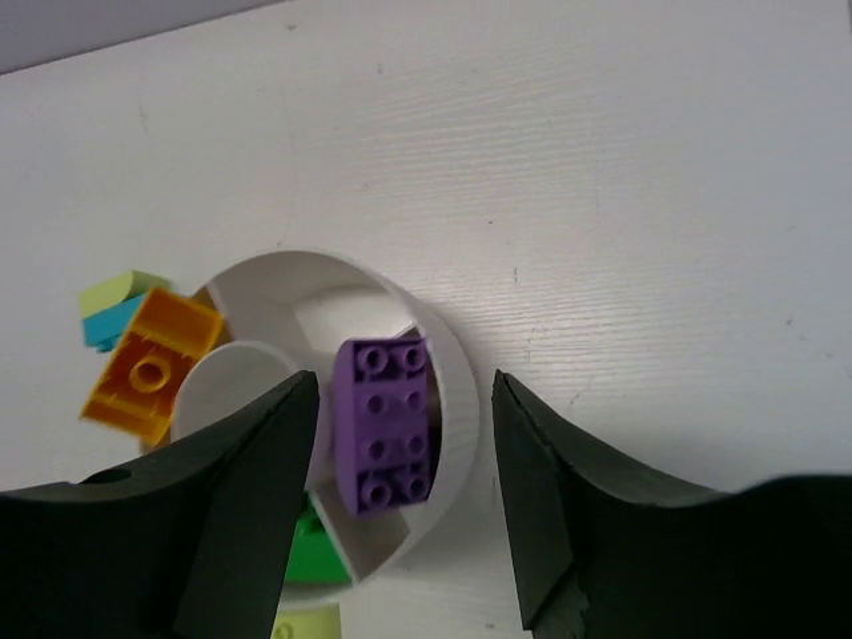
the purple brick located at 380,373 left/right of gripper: left
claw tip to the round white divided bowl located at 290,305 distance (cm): 16.6
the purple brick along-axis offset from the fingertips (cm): 2.5
